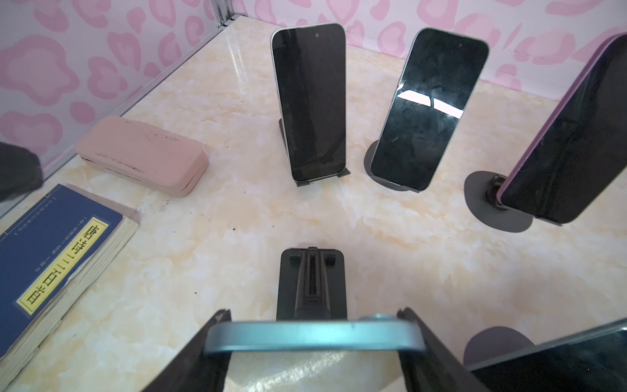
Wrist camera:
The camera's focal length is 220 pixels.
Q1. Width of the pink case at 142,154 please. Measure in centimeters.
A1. 7.6

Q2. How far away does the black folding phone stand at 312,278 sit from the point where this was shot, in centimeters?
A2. 19.2

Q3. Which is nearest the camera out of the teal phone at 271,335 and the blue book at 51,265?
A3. teal phone

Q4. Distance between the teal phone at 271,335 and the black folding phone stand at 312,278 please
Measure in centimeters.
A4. 13.3

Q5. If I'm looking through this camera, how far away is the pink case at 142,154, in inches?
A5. 10.9

